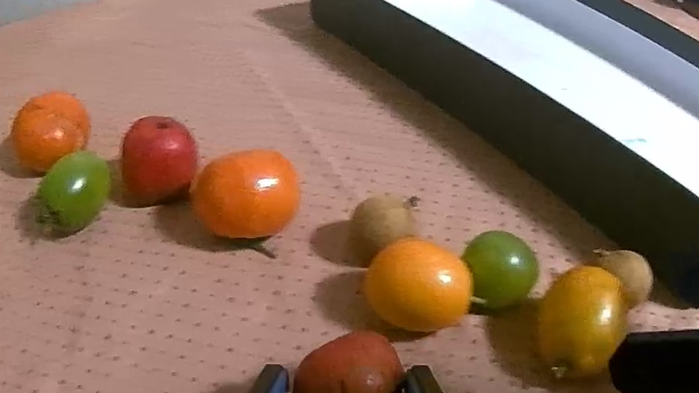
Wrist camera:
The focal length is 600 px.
1. Reading the image from right to left, which do you come to first, the orange fruit near 417,282 or the red apple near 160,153?
The orange fruit.
2. Which direction, right or left, would a camera pan that heads toward the green fruit near 500,261?
Right.
3. Working up from the photo's lower edge, would the red apple be met later than the green fruit near 500,261?
Yes.
4. To place a cup beside the red apple on the side away from the green fruit near 500,261, should it go left or right of the red apple in the image?
Left.
5. If this photo were rotated 180 degrees, which would then sit nearer the top edge, the red apple or the green fruit near 500,261?
The green fruit.
6. To get the dark box near 655,135 out of the picture by the shortest sideways route, do I slide it left or right?
Right.
